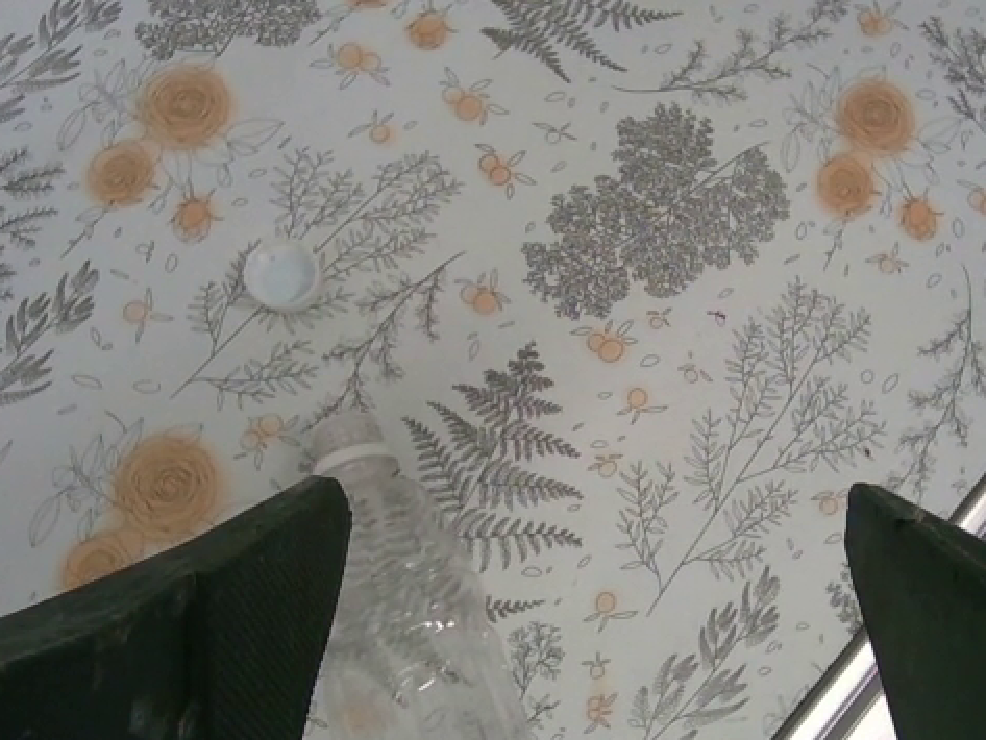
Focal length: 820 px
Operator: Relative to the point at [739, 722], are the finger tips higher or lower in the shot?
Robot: higher
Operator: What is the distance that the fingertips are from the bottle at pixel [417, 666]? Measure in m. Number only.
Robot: 0.215
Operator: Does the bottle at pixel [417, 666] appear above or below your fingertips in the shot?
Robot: below
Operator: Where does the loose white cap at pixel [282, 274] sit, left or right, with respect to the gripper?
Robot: left
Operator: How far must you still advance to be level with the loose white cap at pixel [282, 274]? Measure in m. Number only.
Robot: 0.186
